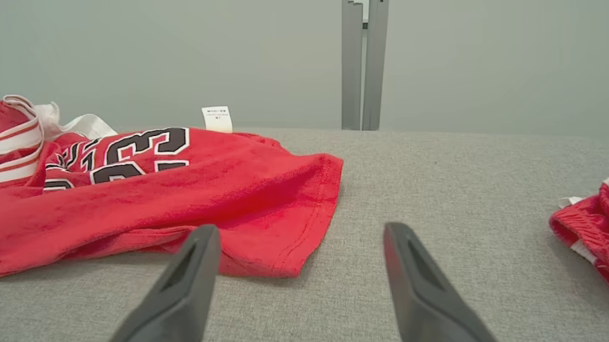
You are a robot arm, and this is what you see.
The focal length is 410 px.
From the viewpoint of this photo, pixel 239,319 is 249 mm away.
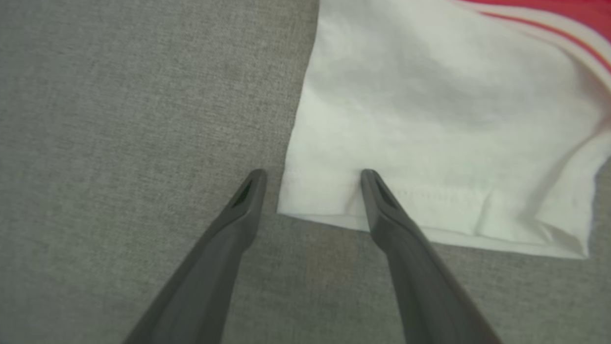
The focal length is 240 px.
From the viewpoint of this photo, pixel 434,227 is 96 mm away.
